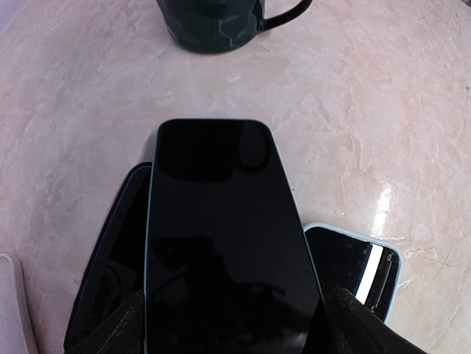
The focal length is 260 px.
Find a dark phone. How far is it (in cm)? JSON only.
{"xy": [231, 287], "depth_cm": 9.4}
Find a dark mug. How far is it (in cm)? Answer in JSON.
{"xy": [204, 26], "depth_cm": 16.1}
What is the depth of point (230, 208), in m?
0.117
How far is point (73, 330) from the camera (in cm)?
12.5
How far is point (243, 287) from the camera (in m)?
0.095
